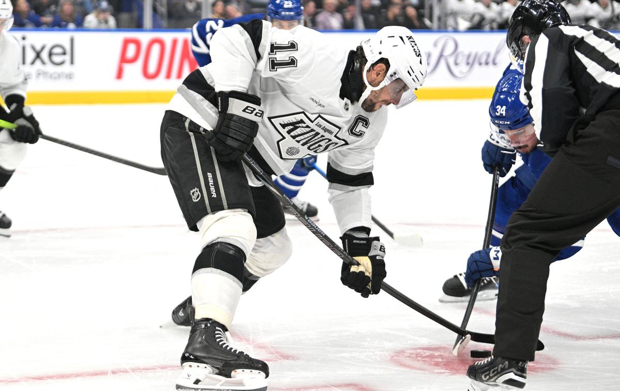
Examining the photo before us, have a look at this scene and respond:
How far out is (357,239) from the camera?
5.02 m

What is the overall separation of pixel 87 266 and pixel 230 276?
316 cm

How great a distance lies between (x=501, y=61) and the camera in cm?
2061

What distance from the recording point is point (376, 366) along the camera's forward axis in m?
4.94

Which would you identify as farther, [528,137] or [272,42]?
[528,137]

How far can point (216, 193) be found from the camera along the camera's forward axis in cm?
441

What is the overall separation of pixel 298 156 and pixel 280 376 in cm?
74

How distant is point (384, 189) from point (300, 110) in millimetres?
6091

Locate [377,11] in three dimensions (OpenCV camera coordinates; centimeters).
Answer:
(85, -230, 2070)

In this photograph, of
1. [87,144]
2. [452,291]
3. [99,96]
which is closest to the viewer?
[452,291]

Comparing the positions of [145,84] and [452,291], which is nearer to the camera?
[452,291]

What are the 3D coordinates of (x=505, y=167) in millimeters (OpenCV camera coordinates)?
(748, -108, 6359)

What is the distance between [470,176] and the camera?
11750 millimetres

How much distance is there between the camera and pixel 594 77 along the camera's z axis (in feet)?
12.2

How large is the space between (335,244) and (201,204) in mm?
757

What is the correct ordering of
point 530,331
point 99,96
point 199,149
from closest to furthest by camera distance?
1. point 530,331
2. point 199,149
3. point 99,96

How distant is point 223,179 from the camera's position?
4.49m

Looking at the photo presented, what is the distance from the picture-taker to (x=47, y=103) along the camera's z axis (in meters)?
17.0

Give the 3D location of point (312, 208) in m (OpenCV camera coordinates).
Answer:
(0.01, 0.07, 9.25)

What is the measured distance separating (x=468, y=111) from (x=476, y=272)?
505 inches

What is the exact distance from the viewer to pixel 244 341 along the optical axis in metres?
5.36

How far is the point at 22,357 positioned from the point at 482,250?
67.7 inches

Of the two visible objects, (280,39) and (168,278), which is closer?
(280,39)
